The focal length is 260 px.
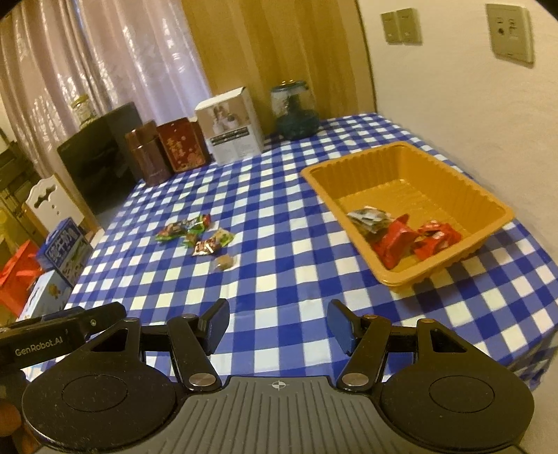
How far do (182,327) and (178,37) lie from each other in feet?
5.46

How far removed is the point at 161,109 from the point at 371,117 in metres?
1.30

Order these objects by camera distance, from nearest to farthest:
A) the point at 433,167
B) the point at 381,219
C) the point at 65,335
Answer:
the point at 65,335, the point at 381,219, the point at 433,167

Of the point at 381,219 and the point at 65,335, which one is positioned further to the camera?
the point at 381,219

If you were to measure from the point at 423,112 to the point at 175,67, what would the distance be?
1407 millimetres

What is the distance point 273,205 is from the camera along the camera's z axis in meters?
0.48

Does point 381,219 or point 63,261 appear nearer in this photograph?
point 381,219

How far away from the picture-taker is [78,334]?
11.9 cm

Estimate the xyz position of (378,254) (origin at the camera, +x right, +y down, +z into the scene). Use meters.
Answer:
(0.129, 0.016, 0.314)

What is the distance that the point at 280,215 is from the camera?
445mm

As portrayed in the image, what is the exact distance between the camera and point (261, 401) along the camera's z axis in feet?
0.17

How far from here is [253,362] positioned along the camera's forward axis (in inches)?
10.12

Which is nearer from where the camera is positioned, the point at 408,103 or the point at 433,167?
the point at 433,167

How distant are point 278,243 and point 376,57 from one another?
648 millimetres

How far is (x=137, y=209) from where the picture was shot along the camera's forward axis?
634 mm

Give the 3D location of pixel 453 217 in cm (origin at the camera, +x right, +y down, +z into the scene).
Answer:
(26.3, -3.7, 32.4)

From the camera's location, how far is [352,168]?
0.42 meters

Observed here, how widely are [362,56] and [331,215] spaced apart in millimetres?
597

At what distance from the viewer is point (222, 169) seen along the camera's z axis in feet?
2.19

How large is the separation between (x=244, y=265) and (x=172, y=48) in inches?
59.31

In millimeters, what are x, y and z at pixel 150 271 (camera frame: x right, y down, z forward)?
(-223, 53, 421)

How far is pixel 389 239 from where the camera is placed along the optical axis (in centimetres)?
29.5

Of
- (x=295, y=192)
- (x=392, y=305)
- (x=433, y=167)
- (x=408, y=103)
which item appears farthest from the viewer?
(x=408, y=103)
